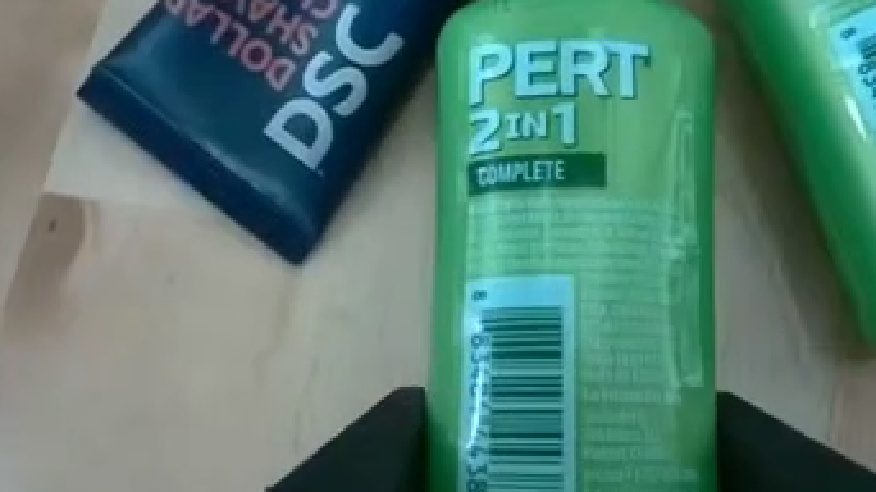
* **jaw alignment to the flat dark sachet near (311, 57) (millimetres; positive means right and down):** (-35, -45)
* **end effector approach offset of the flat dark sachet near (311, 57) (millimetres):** 27
